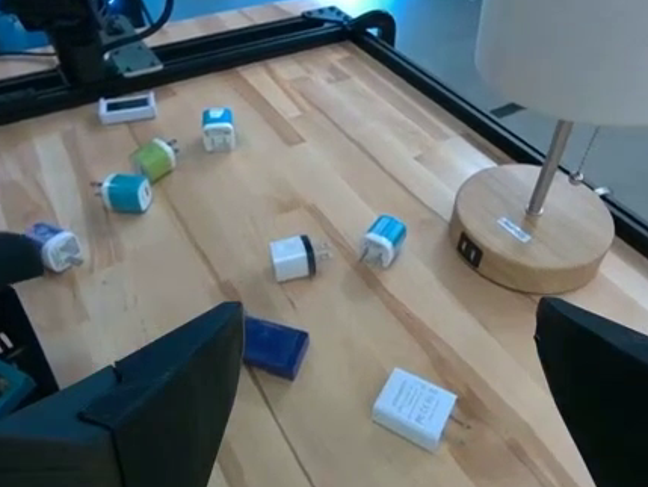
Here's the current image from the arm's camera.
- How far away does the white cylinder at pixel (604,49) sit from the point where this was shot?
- 265 mm
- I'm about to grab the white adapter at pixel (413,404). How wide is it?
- 45 mm
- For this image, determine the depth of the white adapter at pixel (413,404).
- 322 mm
